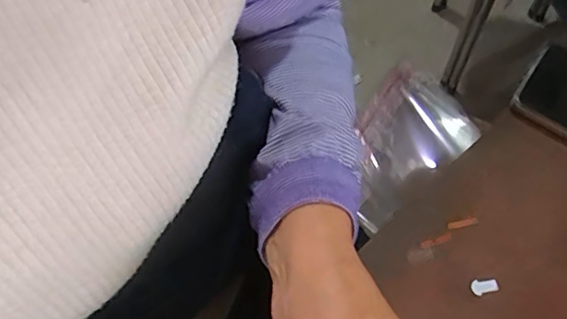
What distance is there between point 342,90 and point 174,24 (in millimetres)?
137

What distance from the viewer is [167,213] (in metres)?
0.289

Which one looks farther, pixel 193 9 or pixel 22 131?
pixel 193 9

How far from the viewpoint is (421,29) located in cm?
185.8

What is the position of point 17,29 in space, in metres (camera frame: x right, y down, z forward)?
(-0.102, -0.050, 0.212)

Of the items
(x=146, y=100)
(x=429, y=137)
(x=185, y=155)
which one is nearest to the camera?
(x=146, y=100)

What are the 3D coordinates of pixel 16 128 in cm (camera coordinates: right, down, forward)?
(-10.8, -1.3, 22.4)

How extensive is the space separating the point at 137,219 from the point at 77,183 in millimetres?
36

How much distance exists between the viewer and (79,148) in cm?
24.3

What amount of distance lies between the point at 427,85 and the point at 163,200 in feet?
2.271

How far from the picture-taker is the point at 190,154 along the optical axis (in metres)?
0.281

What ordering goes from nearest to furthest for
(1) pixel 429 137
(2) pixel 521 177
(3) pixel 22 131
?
1. (3) pixel 22 131
2. (2) pixel 521 177
3. (1) pixel 429 137

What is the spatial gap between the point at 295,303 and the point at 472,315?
0.147m

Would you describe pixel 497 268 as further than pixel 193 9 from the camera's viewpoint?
Yes

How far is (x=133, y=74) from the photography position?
0.246 meters

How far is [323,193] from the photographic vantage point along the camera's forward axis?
282mm

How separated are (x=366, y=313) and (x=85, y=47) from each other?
16.9 cm

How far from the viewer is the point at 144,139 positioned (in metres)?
0.255

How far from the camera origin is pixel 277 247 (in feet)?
0.929

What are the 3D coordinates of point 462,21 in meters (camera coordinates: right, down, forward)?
(0.476, -0.365, 1.358)

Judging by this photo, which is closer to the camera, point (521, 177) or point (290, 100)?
point (290, 100)

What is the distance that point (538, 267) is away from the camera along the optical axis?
34.7cm

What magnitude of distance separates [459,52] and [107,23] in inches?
47.90
